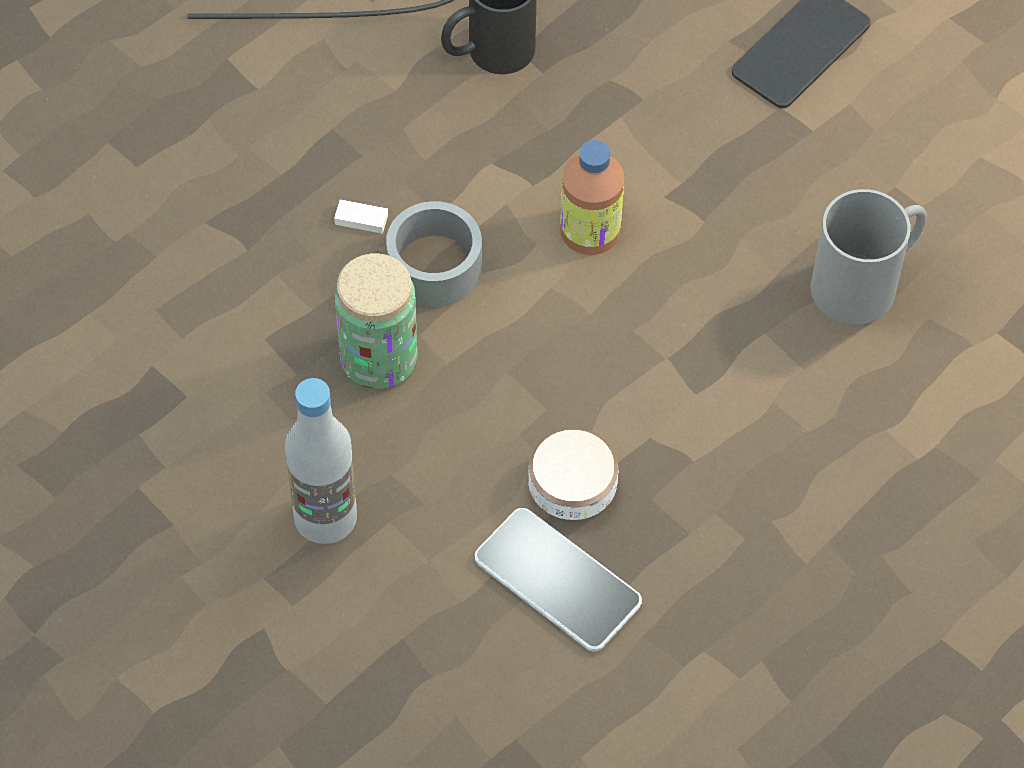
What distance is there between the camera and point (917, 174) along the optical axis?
2.81 metres

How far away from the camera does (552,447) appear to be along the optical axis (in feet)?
8.54

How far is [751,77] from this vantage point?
2861 millimetres

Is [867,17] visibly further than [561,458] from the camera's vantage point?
Yes

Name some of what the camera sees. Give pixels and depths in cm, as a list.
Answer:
- bottle (320, 467): 246.6 cm
- can (573, 474): 259.0 cm

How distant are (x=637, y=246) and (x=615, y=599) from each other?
0.40 m

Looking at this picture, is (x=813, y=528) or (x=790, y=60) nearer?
(x=813, y=528)

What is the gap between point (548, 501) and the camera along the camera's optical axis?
8.473ft

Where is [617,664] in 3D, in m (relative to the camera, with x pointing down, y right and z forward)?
(0.258, 0.097, 2.529)

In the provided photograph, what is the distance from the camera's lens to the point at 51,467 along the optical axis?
2628 millimetres

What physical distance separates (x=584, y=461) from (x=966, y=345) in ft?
1.35

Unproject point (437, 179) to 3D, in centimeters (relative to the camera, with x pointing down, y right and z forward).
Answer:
(-20.9, -7.6, 280.2)

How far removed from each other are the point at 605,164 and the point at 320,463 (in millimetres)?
431

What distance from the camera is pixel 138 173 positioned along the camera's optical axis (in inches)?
110.33

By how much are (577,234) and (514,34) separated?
0.23m

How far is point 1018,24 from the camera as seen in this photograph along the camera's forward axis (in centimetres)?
291.0

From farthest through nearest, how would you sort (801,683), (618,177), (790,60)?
(790,60), (618,177), (801,683)

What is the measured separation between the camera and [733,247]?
2.76 meters
